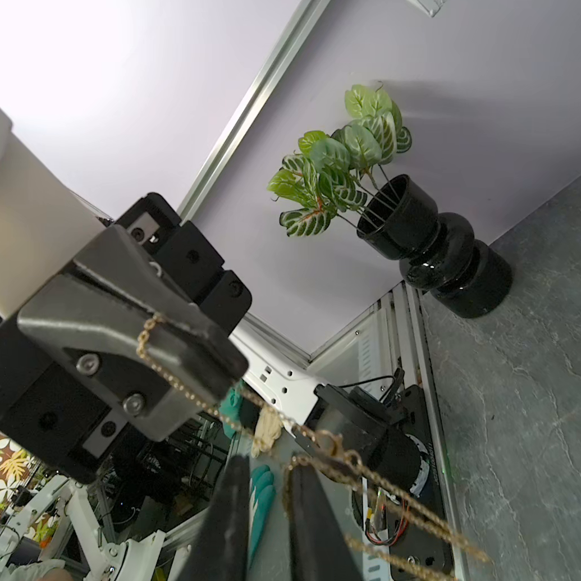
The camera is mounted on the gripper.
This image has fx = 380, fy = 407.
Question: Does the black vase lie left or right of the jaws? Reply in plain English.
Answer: I'm going with right.

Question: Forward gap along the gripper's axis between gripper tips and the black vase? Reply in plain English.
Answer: That'd be 13.4 inches.

